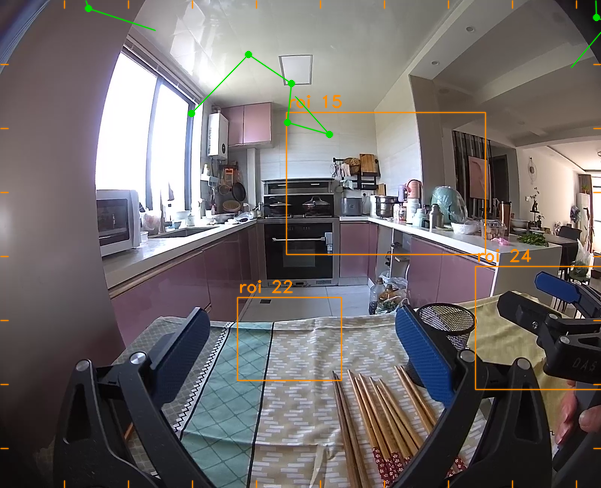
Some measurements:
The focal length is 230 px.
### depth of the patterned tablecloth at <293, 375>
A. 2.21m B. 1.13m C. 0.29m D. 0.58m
C.

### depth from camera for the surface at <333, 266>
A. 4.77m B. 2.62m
B.

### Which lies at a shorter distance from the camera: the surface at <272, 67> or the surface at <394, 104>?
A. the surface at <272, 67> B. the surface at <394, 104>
A.

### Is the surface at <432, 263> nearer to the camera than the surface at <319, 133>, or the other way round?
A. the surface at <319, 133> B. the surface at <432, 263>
B.

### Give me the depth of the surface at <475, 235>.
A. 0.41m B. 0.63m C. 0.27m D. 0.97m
D.

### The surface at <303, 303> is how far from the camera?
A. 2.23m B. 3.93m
A.

